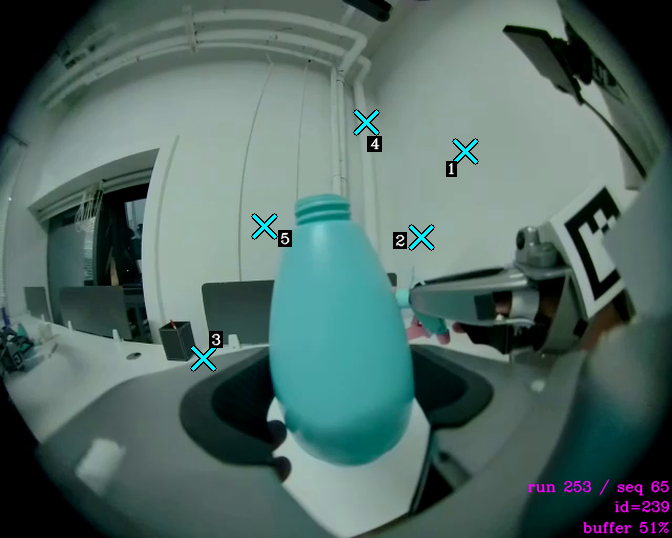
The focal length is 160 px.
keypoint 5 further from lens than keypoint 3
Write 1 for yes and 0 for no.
1
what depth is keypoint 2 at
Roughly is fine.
I'd estimate 32 inches.
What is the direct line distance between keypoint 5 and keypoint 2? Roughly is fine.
Approximately 33 inches.
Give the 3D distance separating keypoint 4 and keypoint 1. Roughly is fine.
Estimated: 29 inches.
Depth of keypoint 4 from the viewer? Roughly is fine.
35 inches or so.
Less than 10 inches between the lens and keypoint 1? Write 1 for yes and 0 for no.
0
